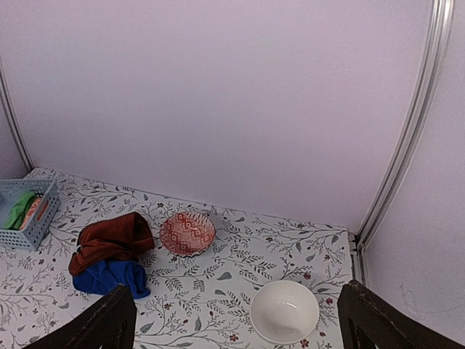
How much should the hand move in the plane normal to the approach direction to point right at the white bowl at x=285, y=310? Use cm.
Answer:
Go 9.0 centimetres right and 29.6 centimetres down.
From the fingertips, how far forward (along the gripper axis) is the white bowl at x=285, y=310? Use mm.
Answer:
Around 181 millimetres forward.
